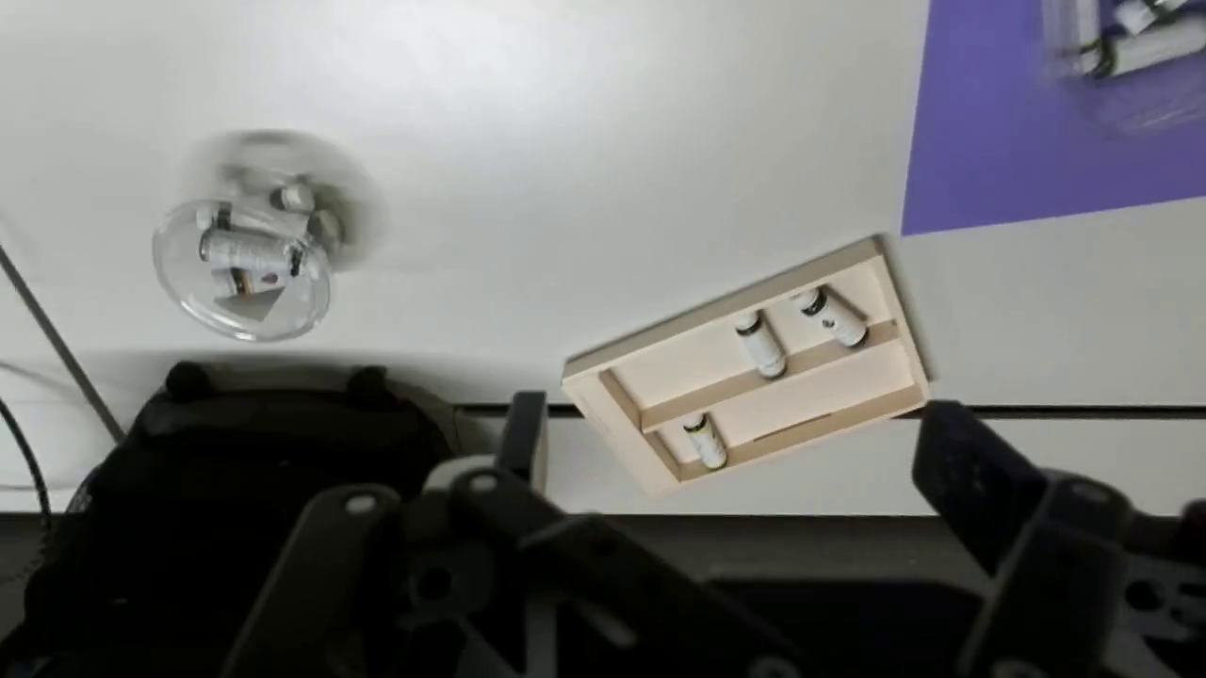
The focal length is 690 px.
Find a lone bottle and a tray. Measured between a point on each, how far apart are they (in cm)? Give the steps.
Lone bottle: pixel (706, 441), depth ≈ 66.2 cm
Tray: pixel (674, 371), depth ≈ 63.3 cm
Difference in the image plane ≈ 7.6 cm
Depth difference = 66.2 - 63.3 = 2.9 cm
Straight-line distance = sqrt(difference in the image plane^2 + depth difference^2) = sqrt(7.6^2 + 2.9^2) = 8.1 cm
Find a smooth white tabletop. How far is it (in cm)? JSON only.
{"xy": [565, 189], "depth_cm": 51.9}
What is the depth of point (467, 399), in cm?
66.1
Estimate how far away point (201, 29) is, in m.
0.445
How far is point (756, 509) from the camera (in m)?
0.769
